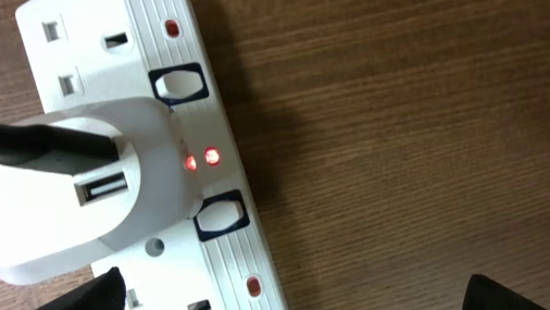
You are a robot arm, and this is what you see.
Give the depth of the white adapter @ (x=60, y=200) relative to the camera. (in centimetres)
10.5
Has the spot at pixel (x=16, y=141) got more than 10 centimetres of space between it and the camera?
no
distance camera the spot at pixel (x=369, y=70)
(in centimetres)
16.2
